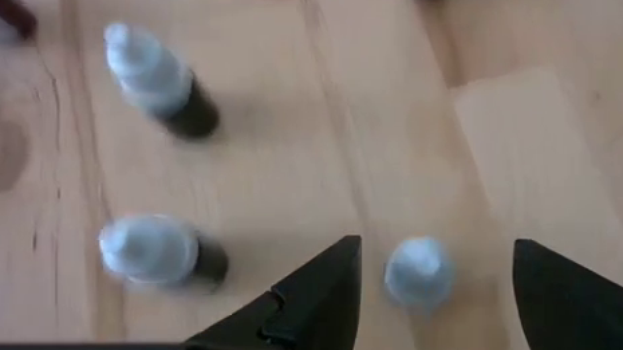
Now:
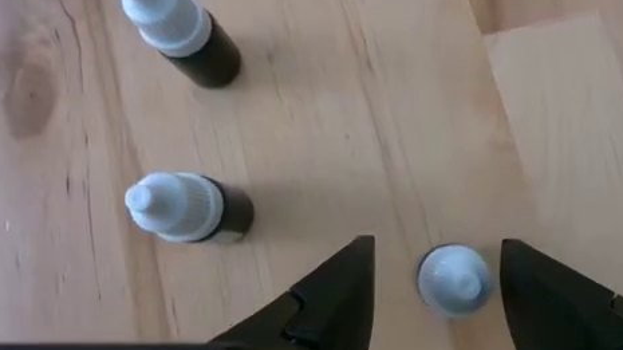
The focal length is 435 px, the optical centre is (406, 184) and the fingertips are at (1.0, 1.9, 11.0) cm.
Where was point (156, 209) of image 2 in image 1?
[130, 250]
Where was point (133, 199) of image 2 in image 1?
[107, 240]
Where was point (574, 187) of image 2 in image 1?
[538, 222]
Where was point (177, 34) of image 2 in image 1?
[159, 87]
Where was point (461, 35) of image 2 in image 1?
[428, 89]
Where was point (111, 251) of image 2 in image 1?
[76, 303]
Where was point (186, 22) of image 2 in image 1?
[169, 76]
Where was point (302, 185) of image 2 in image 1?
[276, 235]
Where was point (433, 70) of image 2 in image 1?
[403, 121]
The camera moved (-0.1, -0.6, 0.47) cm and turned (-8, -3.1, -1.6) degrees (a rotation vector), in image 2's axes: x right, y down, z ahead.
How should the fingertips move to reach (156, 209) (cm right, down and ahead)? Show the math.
Same point in image 1: (130, 250)
Lens distortion: small
Without the rotation = (130, 250) rotated by (8, 3.1, 1.6) degrees = (164, 181)
Shift in y = 181 - 209 = -28 px
Pixels from centre = 181 - 184 = -3 px
Depth = (focal length × move down - pixels from centre × move ahead) / shift = (435 × (-0.6) - (-3) × 0.47) / (-28) = (-261 - (-1.41)) / (-28) = -259.59 / (-28) = 9.3 cm
Right of the camera = (x - centre x) × depth / focal length = (156 - 406) × 9.3 / 435 = -5.3 cm
Down from the camera = (y - centre y) × depth / focal length = (209 - 184) × 9.3 / 435 = 0.5 cm
From the fingertips = (right, down, depth) - fingertips = (-5.3, 0.5, 9.3) - (1.0, 1.9, 11.0) = (-6.3, -1.4, -1.7) cm
Would closing now pinch that exact spot? no
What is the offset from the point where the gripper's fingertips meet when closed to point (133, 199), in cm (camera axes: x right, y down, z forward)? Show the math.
Same point in image 1: (107, 240)
Lens distortion: small
Without the rotation = (107, 240) rotated by (8, 3.1, 1.6) degrees = (142, 170)
Shift in y = 170 - 199 = -29 px
Pixels from centre = 170 - 184 = -14 px
Depth = (focal length × move down - pixels from centre × move ahead) / shift = (435 × (-0.6) - (-14) × 0.47) / (-29) = (-261 - (-6.58)) / (-29) = -254.42 / (-29) = 8.8 cm
Right of the camera = (x - centre x) × depth / focal length = (133 - 406) × 8.8 / 435 = -5.5 cm
Down from the camera = (y - centre y) × depth / focal length = (199 - 184) × 8.8 / 435 = 0.3 cm
From the fingertips = (right, down, depth) - fingertips = (-5.5, 0.3, 8.8) - (1.0, 1.9, 11.0) = (-6.5, -1.6, -2.2) cm
Would closing now pinch that exact spot? no
